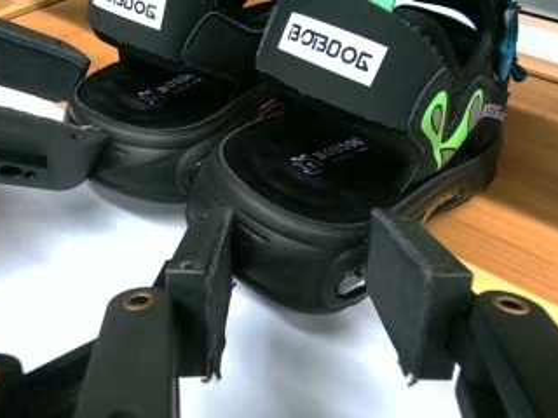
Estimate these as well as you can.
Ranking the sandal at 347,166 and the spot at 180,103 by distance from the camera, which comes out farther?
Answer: spot at 180,103
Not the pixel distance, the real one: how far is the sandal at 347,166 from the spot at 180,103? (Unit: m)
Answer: 0.075
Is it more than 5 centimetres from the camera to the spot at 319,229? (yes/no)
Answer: Yes.
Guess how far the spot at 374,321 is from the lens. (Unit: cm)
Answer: 14.5
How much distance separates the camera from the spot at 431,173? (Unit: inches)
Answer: 4.5
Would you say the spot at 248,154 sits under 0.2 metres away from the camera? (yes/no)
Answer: Yes.
